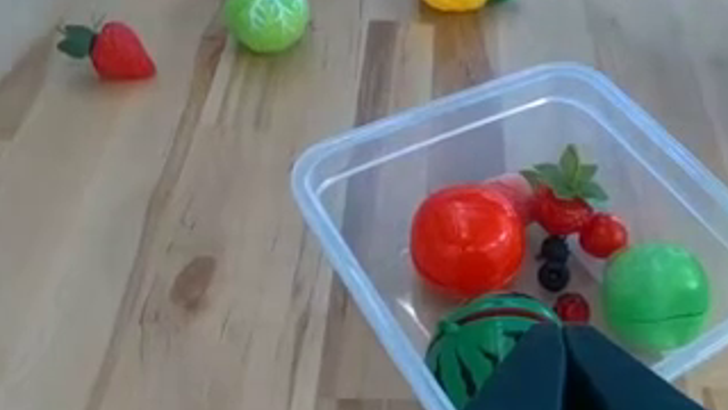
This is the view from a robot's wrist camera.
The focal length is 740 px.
Prompt: Length of the straight line joining the point at x=476, y=156 and the point at x=185, y=335? [millimetres]
Response: About 186 mm.

Prompt: Camera-to-point at x=271, y=153 range? [millimetres]
Response: About 430 mm.

Prompt: Please tell me the depth of the point at x=640, y=306 as seen from the camera. [millimetres]
Response: About 285 mm.

Prompt: Give me the depth of the point at x=408, y=140. [millimetres]
Response: About 356 mm.

Prompt: Guess how far the point at x=185, y=335 is from the lens. [millimetres]
Response: About 354 mm.

